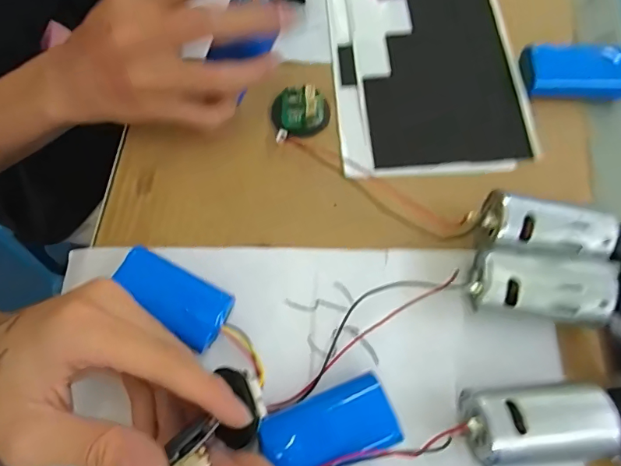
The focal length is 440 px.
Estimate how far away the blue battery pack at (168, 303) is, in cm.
24.9
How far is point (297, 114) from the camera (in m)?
0.284
